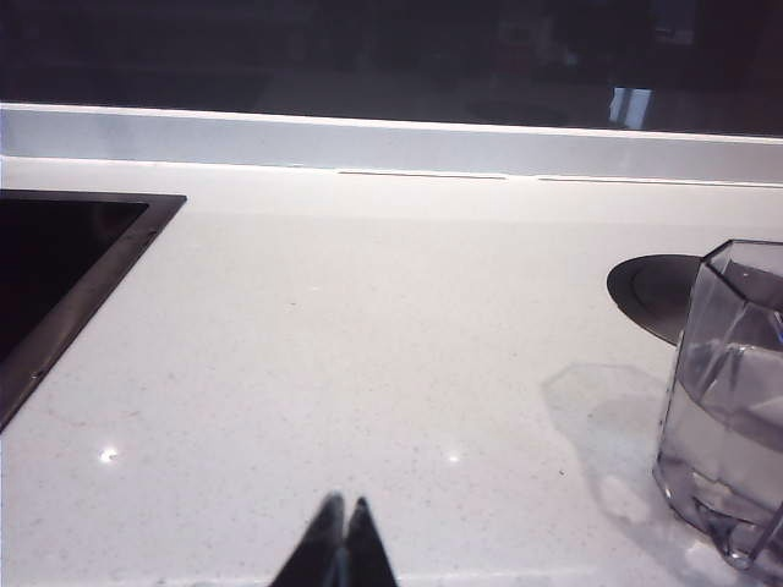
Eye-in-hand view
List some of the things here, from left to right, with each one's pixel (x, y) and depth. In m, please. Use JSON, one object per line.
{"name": "black cooktop", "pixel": [63, 254], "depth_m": 0.415}
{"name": "dark round metal disc", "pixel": [653, 291], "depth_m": 0.408}
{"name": "clear glass pitcher", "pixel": [719, 462], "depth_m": 0.198}

